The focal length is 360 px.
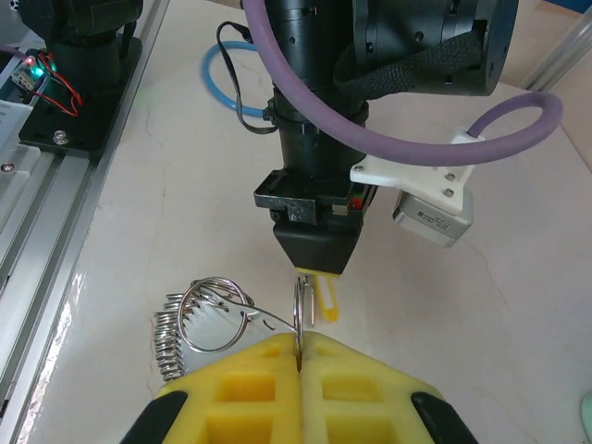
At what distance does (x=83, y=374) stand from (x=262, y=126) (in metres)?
0.308

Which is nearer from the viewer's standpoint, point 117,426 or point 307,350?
point 307,350

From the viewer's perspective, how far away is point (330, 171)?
22.5 centimetres

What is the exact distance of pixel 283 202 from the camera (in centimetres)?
22.4

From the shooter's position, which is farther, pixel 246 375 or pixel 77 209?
pixel 77 209

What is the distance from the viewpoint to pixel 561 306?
1.346 feet

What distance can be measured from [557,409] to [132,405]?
36.9cm

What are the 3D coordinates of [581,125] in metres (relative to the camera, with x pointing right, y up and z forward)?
(0.528, 0.178, 0.662)

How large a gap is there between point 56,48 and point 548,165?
67.2cm

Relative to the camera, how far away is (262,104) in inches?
17.98

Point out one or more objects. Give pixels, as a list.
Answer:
- keyring (214, 314)

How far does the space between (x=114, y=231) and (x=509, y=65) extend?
0.788 metres

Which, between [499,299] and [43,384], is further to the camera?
[499,299]

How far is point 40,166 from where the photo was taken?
324 mm

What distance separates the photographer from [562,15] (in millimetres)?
649

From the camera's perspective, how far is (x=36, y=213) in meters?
0.300

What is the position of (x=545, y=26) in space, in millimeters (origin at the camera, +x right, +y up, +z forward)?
(462, 361, 664)

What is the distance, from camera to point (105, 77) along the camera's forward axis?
0.359m
